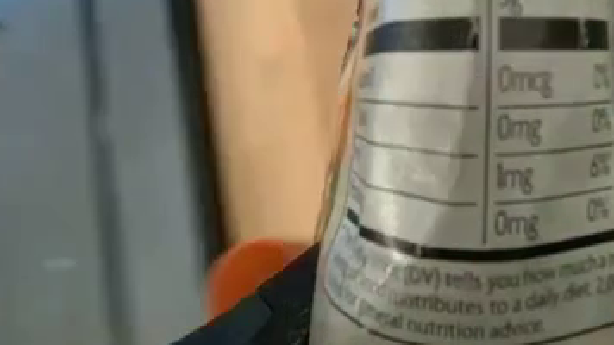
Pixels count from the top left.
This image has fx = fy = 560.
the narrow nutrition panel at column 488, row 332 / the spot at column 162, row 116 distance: 73.0 in.
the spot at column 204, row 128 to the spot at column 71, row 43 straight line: 75.6 in.
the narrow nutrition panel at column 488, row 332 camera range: 2.0 in.
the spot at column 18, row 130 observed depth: 90.8 in.
